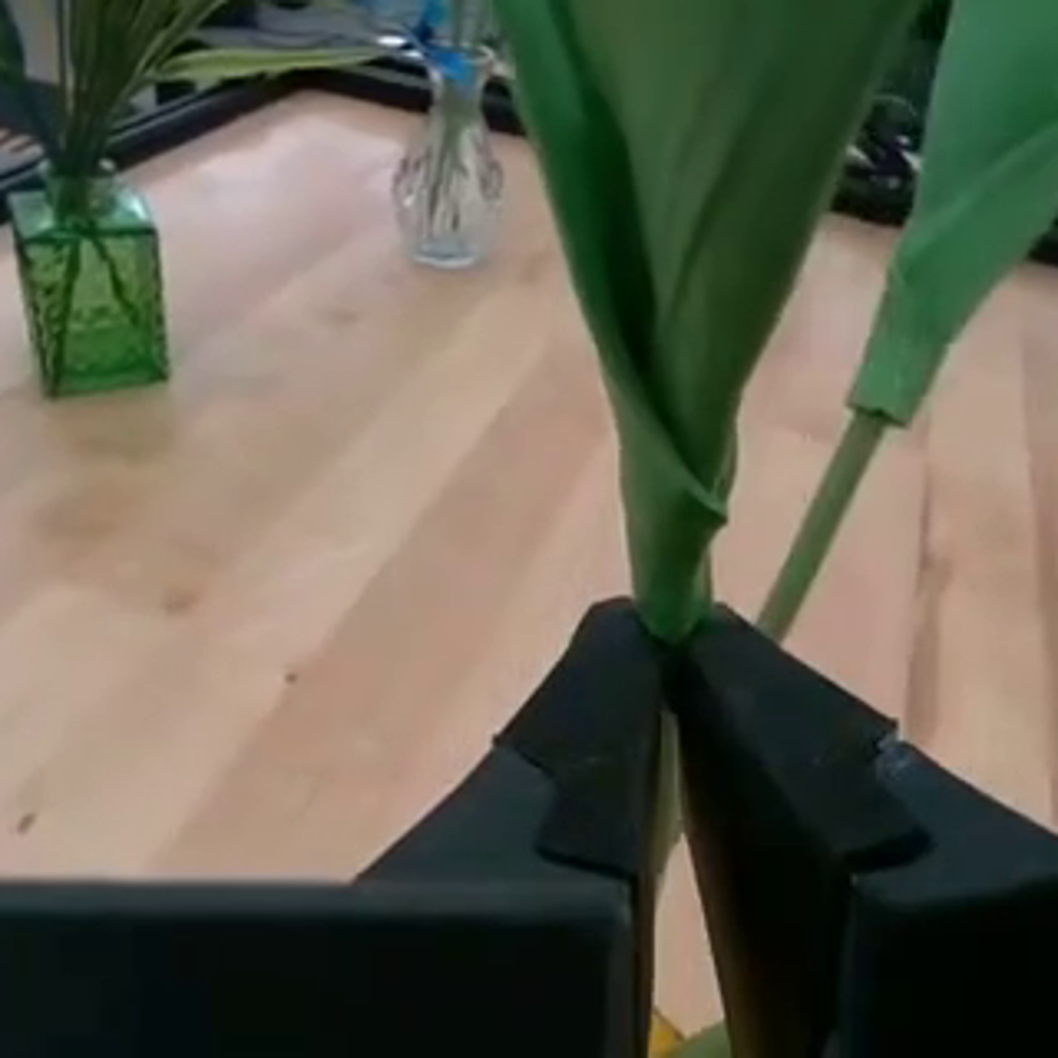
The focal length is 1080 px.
### Must the green vase at (84,219) go left or right to be in the horizontal centre of the picture?
right

### Is the green vase at (84,219) over 0.07 m across? (Y/N)
N

